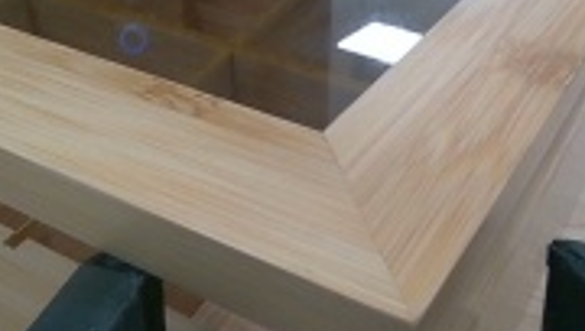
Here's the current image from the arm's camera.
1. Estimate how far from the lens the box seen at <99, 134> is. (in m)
0.085
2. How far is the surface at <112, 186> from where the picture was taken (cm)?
7.8
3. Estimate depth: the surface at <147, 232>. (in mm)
78
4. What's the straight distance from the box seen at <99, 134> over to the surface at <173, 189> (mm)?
14
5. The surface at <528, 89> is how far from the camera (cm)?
9.5
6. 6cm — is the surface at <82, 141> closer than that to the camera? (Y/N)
N
